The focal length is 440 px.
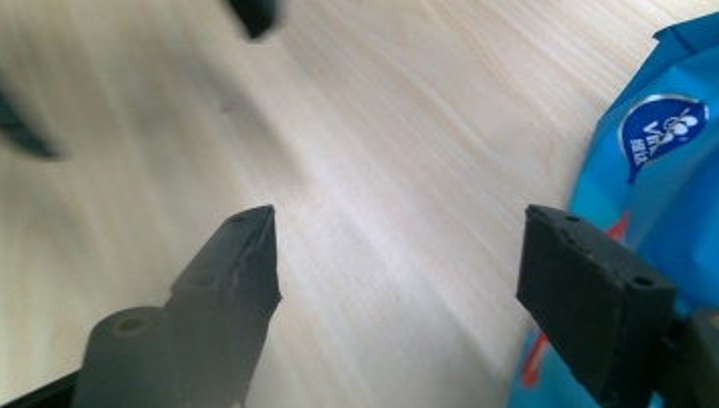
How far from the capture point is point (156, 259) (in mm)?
145

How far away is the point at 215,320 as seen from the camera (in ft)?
0.220

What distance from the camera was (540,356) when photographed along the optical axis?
4.54 inches

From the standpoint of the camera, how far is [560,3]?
0.735 feet

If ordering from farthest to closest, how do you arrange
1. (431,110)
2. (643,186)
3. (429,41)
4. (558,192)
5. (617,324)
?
(429,41) → (431,110) → (558,192) → (643,186) → (617,324)

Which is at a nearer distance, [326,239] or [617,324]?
[617,324]

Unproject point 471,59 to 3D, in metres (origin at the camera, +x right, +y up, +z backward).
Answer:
(0.051, 0.066, -0.200)

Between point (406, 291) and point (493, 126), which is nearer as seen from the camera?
point (406, 291)

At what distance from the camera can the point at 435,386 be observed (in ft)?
0.405

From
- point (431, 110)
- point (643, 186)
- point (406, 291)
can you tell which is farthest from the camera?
point (431, 110)

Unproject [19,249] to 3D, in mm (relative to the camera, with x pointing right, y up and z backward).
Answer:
(-114, -15, -146)

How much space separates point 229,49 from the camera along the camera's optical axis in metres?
0.203

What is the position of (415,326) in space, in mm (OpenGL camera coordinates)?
(17, -37, -133)

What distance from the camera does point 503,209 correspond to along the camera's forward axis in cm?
15.6

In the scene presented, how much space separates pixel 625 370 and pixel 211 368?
0.065 meters

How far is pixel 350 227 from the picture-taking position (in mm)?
152

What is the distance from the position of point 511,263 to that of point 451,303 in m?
0.026

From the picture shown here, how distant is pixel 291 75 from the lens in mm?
193

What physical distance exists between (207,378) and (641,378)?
6.8 cm

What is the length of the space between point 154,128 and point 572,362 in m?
0.166

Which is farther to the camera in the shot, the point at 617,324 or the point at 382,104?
the point at 382,104

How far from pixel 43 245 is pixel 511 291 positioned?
0.156 metres

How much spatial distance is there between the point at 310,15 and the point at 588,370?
0.199 meters
